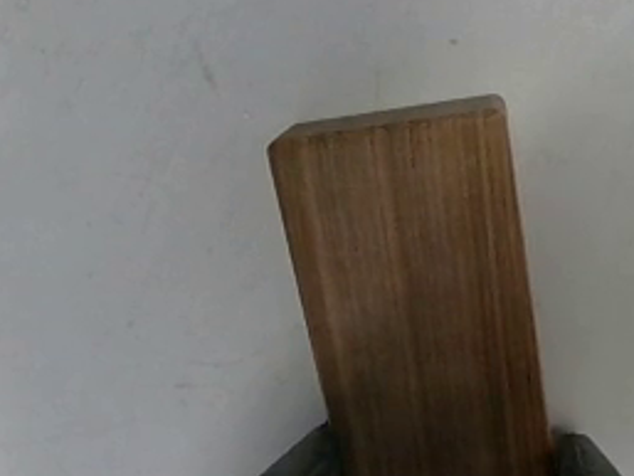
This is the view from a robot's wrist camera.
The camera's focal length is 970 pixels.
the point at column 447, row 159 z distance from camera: 12 cm
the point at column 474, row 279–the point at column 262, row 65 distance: 4 cm
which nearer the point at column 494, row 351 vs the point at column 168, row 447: the point at column 494, row 351
